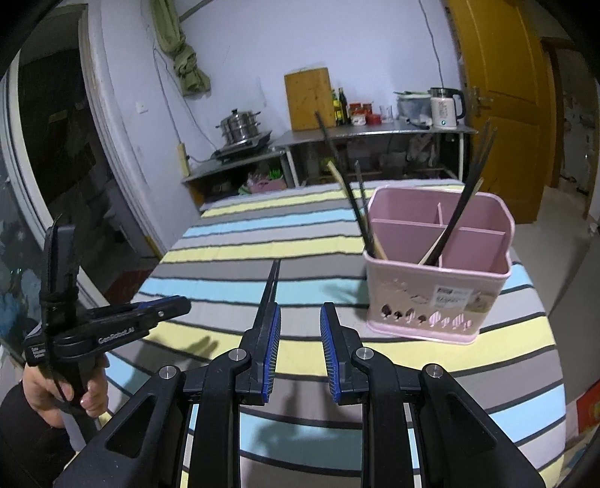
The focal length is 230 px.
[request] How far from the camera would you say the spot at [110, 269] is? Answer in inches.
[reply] about 82.1 in
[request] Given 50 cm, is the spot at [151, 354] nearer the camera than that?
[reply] yes
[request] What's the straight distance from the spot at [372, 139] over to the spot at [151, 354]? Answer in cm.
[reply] about 159.5 cm
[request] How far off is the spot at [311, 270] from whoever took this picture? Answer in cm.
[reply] about 36.4 cm
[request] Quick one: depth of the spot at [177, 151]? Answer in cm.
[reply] about 127.7 cm
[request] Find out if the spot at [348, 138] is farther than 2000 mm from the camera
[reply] no
